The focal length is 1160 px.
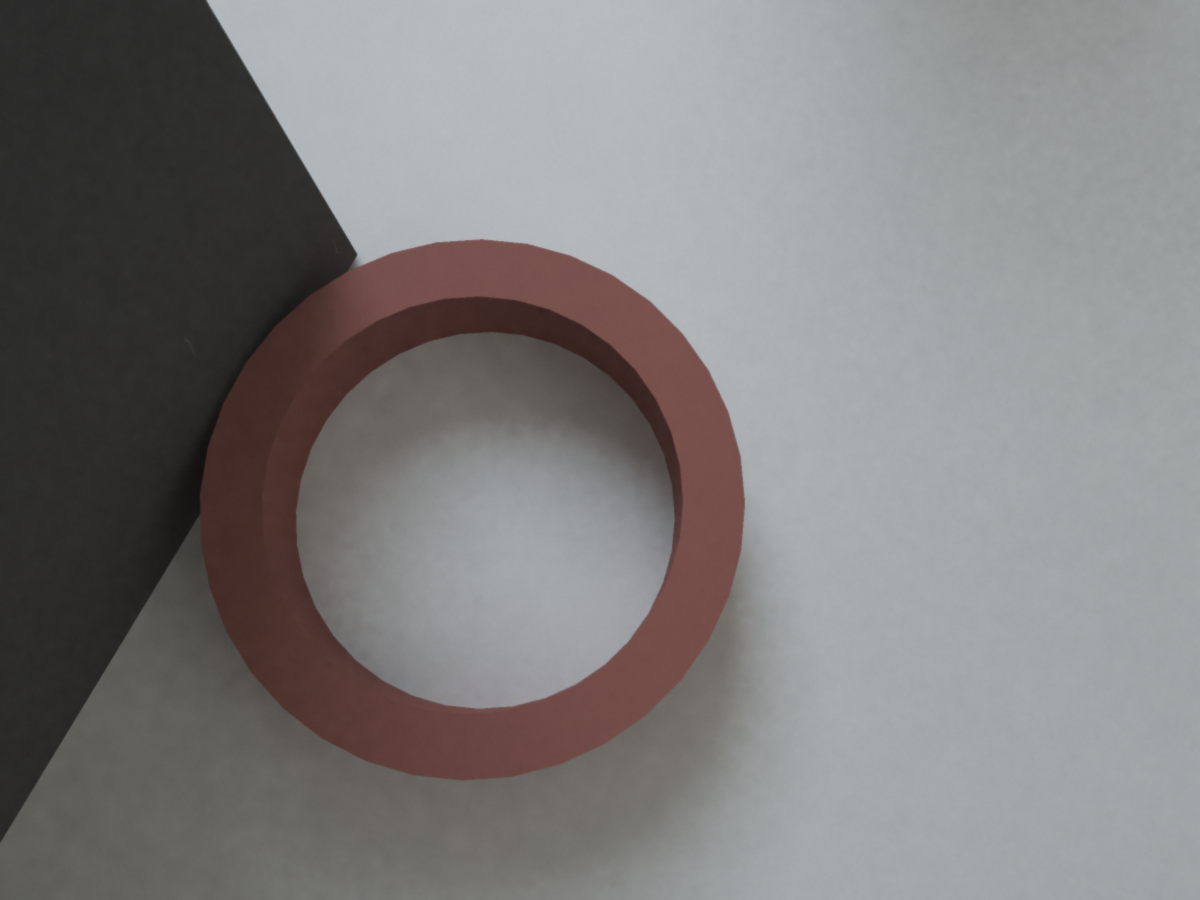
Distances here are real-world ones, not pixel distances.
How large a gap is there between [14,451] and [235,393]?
56mm

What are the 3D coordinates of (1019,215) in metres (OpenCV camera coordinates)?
(0.088, -0.049, 0.245)

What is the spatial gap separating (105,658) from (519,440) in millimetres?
91

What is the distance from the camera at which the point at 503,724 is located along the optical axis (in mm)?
203

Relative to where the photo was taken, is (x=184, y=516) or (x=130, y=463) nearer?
(x=130, y=463)

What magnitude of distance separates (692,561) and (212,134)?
0.106 m

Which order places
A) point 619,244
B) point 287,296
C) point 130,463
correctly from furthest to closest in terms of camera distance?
point 619,244 → point 287,296 → point 130,463

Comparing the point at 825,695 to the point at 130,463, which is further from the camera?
the point at 825,695

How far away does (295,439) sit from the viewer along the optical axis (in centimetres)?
22.4

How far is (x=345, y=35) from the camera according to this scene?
0.827 ft

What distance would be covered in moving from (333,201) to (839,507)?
123mm

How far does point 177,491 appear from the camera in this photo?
0.218m

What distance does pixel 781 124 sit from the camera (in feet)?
0.816

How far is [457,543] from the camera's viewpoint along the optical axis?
233mm

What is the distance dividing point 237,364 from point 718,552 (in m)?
0.095

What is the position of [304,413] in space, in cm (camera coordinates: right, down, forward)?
(-5.6, -0.7, 22.2)

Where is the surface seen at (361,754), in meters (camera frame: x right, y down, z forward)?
(-0.041, 0.053, 0.202)

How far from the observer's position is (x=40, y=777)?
0.736 ft

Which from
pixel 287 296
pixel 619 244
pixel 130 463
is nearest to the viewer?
pixel 130 463

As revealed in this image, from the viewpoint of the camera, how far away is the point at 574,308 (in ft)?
0.710

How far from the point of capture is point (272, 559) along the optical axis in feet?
0.691

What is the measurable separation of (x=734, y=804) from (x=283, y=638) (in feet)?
0.298
